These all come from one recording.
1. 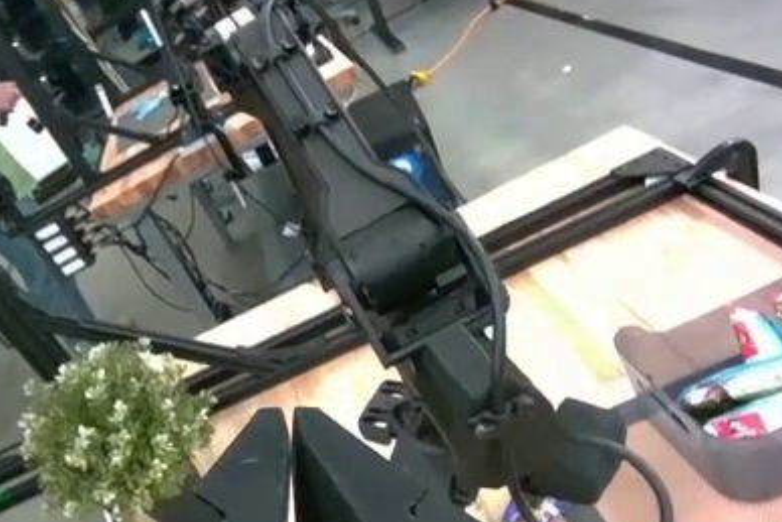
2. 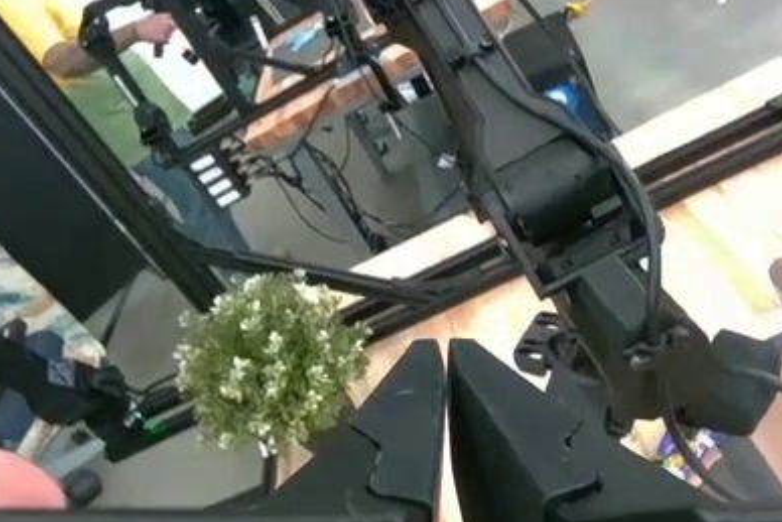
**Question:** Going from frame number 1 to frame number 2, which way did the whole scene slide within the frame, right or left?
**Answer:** right

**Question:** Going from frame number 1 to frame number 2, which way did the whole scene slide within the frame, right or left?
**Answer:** right

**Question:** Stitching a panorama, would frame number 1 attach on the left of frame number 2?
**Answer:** no

